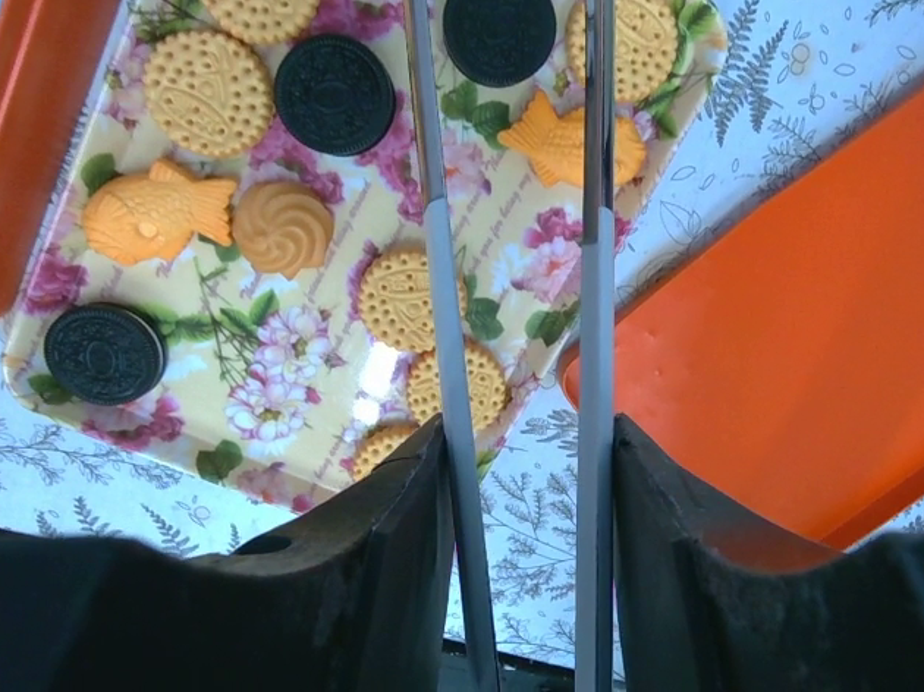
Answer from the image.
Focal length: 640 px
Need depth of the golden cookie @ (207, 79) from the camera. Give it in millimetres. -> 246 mm.
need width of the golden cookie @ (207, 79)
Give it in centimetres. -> 4.8 cm.
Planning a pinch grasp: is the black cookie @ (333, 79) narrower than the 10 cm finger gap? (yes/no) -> Yes.
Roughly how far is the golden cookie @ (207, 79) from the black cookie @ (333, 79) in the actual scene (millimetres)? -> 48 mm.
